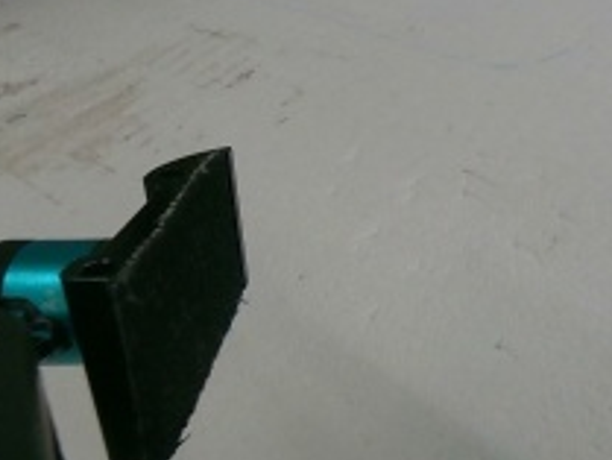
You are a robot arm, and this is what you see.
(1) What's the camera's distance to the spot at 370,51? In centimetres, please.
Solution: 29.9 cm
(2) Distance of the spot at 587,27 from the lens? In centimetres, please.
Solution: 27.9 cm
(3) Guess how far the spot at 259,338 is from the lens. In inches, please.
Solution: 7.6 in
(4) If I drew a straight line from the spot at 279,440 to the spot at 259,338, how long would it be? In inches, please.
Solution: 1.3 in
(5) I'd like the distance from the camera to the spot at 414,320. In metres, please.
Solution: 0.185 m
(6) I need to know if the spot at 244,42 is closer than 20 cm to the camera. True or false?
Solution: false
